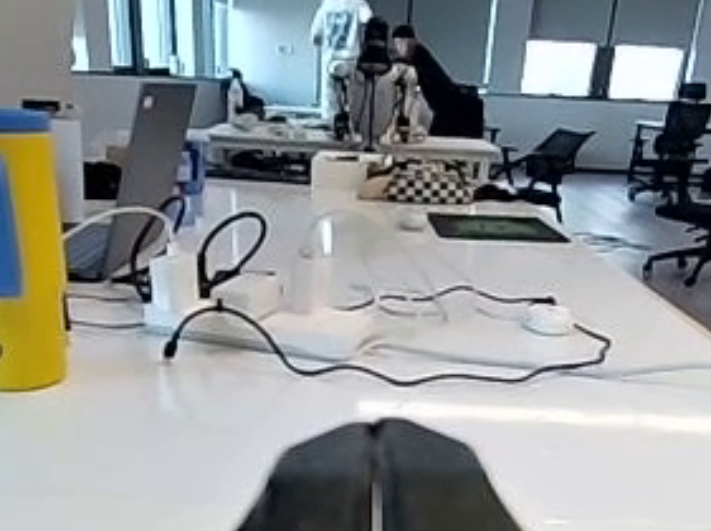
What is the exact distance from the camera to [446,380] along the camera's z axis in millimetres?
682

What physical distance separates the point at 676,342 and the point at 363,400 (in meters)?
0.398

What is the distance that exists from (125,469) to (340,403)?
0.192m

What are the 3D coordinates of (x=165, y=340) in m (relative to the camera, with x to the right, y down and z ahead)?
(-0.190, 0.075, 0.766)

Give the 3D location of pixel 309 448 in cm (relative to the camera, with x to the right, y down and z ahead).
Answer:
(-0.5, 2.2, 8.9)

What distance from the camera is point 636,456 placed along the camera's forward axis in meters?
0.540

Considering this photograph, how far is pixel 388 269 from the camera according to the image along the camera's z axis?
3.719ft

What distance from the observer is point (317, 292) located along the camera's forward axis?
2.610 ft

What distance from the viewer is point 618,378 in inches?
27.83

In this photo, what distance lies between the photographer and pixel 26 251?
0.584m

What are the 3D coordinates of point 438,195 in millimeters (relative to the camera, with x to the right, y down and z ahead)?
(196, -156, 1865)

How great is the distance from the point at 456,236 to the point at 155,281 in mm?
762

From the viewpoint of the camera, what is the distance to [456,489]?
0.254 ft

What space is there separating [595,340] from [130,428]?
20.08 inches

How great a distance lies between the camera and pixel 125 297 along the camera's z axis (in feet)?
2.982

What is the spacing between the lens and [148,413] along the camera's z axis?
1.900 feet
